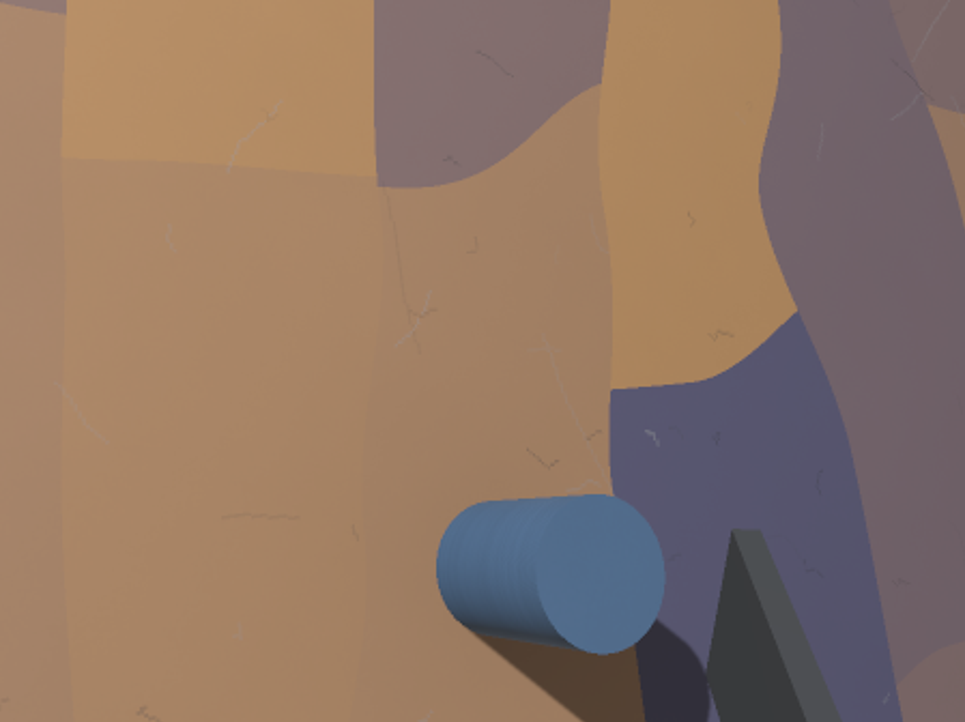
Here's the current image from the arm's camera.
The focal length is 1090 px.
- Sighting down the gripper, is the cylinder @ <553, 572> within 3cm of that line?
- no
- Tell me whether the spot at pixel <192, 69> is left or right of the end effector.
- left
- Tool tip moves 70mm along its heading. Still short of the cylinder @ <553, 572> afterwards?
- no
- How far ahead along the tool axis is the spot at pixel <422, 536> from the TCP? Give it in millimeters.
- 67mm
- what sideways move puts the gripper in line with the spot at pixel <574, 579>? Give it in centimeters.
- right: 3.6cm
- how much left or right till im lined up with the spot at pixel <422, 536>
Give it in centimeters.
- right: 1.2cm
